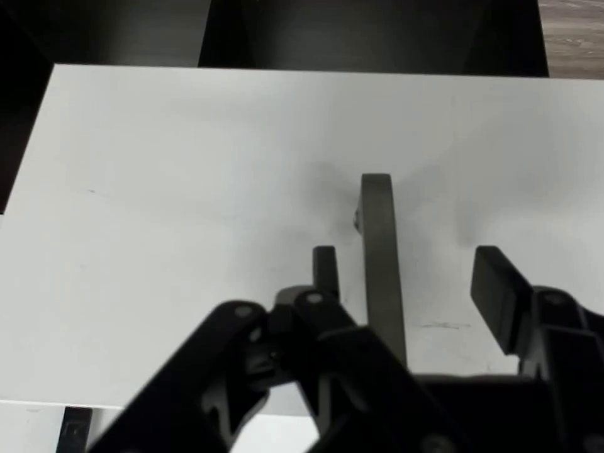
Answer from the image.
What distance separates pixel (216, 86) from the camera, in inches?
Roughly 9.4 inches.
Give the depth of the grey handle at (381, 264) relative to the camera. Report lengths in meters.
Roughly 0.159 meters.
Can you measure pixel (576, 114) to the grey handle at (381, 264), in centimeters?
Roughly 13.8 centimeters.
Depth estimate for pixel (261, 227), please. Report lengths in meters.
Roughly 0.202 meters.
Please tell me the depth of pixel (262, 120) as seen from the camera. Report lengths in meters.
Roughly 0.227 meters.
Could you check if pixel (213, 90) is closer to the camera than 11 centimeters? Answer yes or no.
No.
